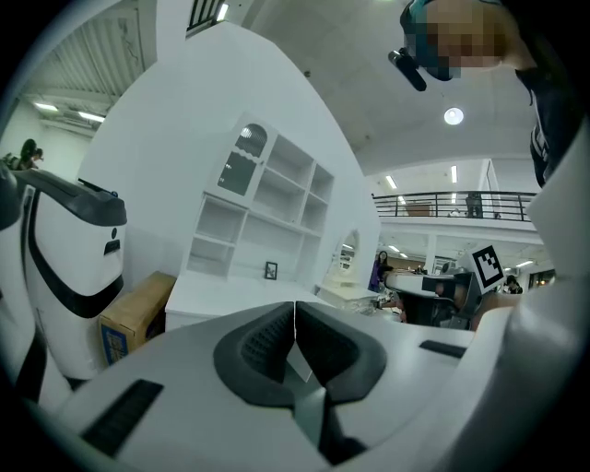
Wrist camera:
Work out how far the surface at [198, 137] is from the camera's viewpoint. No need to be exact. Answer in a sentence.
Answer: That's 34 in.
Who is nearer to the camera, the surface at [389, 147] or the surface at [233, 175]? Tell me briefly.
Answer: Looks like the surface at [233, 175].
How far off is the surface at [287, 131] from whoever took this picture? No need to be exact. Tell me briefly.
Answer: About 51 in from the camera.
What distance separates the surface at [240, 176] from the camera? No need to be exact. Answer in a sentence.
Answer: The depth is 33 in.
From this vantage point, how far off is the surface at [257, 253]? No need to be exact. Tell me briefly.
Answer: 48 in from the camera.
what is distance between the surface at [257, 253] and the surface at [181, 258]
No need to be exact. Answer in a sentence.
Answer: I get 25 in.
